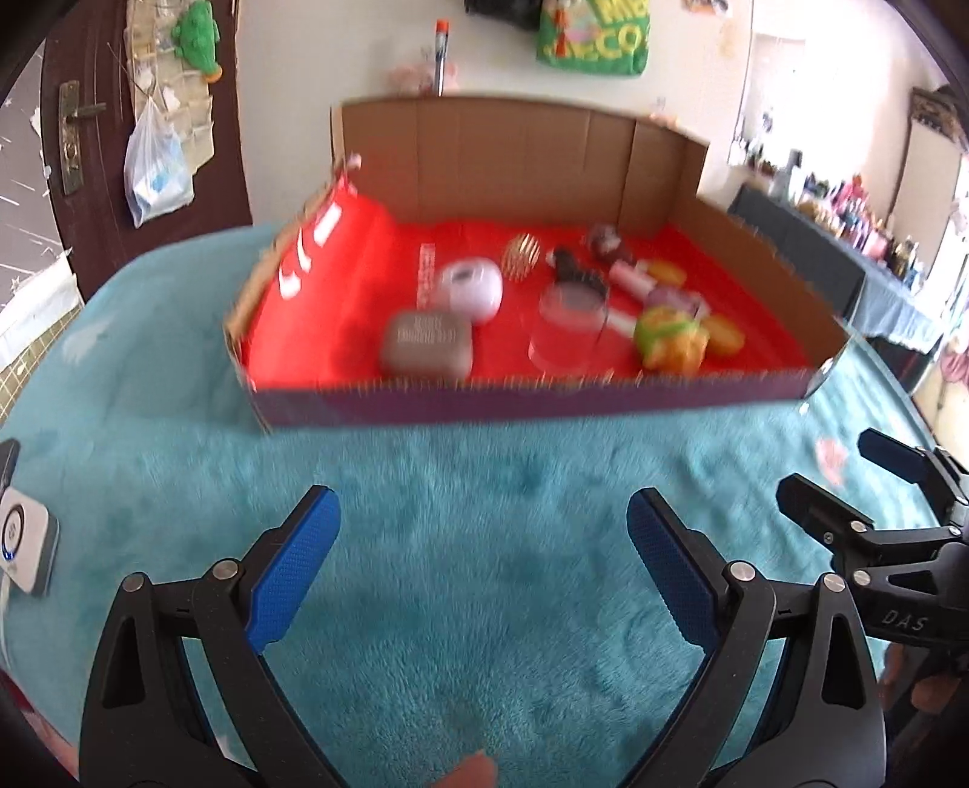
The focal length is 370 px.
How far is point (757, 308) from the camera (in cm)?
24.7
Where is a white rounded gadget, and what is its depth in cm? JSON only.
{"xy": [469, 285], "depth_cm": 22.0}
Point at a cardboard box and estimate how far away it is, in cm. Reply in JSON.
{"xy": [516, 162], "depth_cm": 31.3}
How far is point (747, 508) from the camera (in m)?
0.151
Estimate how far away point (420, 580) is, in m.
0.127
